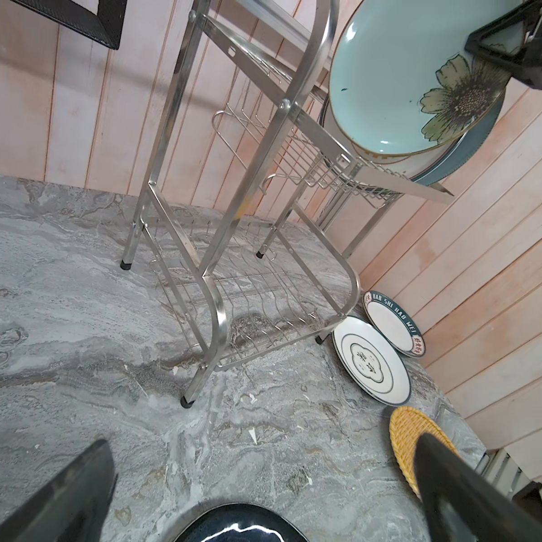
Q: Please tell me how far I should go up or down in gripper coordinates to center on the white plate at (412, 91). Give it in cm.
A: 11.3 cm up.
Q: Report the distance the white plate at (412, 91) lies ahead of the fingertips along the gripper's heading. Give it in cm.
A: 35.6 cm.
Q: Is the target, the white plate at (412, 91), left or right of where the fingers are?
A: Right.
